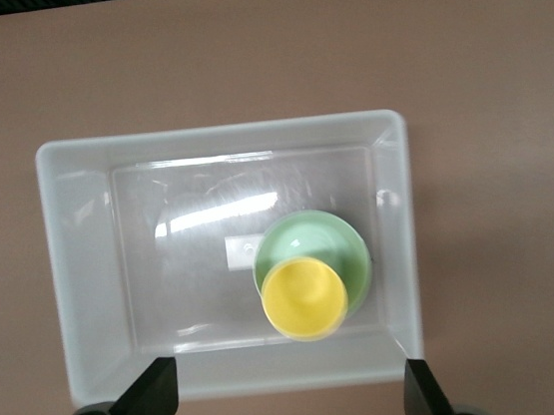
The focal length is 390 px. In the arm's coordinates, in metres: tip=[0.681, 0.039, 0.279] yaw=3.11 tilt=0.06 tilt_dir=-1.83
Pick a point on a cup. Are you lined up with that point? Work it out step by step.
Cup: pixel (304, 297)
Going straight down, the gripper lands at: (302, 296)
Error right in the picture ~ 0.002 m
Error up in the picture ~ -0.002 m
Picture right, in the arm's axes = (cos(yaw), sin(yaw)) = (cos(3.11), sin(3.11)) = (-1.000, 0.032)
Picture up, in the arm's axes = (-sin(yaw), cos(yaw)) = (-0.032, -1.000)
Move = error right * picture right + error up * picture up = 0.002 * (-1.000, 0.032) + (-0.002) * (-0.032, -1.000) = (-0.002, 0.002) m
New position = tip + move = (0.681, 0.039) + (-0.002, 0.002) = (0.679, 0.041) m
Length of the move = sqrt((-0.002)**2 + 0.002**2) = 0.003 m
Lined up (within 0.02 m)? 0.003 < 0.02, so yes
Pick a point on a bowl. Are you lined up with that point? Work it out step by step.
Bowl: pixel (327, 247)
Going straight down, the gripper lands at: (302, 296)
Error right in the picture ~ 0.027 m
Error up in the picture ~ 0.042 m
Picture right, in the arm's axes = (cos(yaw), sin(yaw)) = (cos(3.11), sin(3.11)) = (-1.000, 0.032)
Picture up, in the arm's axes = (-sin(yaw), cos(yaw)) = (-0.032, -1.000)
Move = error right * picture right + error up * picture up = 0.027 * (-1.000, 0.032) + 0.042 * (-0.032, -1.000) = (-0.028, -0.041) m
New position = tip + move = (0.681, 0.039) + (-0.028, -0.041) = (0.653, -0.002) m
Length of the move = sqrt((-0.028)**2 + (-0.041)**2) = 0.050 m
Lined up (within 0.02 m)? 0.050 >= 0.02, so no
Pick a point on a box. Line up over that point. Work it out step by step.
Box: pixel (84, 273)
Going straight down, the gripper lands at: (302, 296)
Error right in the picture ~ -0.212 m
Error up in the picture ~ 0.023 m
Picture right, in the arm's axes = (cos(yaw), sin(yaw)) = (cos(3.11), sin(3.11)) = (-1.000, 0.032)
Picture up, in the arm's axes = (-sin(yaw), cos(yaw)) = (-0.032, -1.000)
Move = error right * picture right + error up * picture up = -0.212 * (-1.000, 0.032) + 0.023 * (-0.032, -1.000) = (0.211, -0.030) m
New position = tip + move = (0.681, 0.039) + (0.211, -0.030) = (0.892, 0.009) m
Length of the move = sqrt(0.211**2 + (-0.030)**2) = 0.213 m
Already lined up (within 0.02 m)? 0.213 >= 0.02, so no
